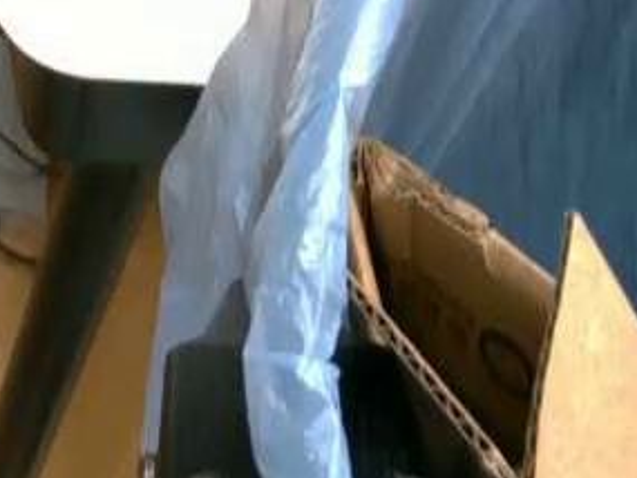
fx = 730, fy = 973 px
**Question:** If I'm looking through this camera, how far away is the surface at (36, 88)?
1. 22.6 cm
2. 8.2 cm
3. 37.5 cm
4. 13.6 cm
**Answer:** 1

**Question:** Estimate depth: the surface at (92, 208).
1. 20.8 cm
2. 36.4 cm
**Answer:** 2

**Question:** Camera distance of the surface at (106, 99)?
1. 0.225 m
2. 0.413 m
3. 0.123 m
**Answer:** 1

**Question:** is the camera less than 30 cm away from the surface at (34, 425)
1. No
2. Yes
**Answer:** 1

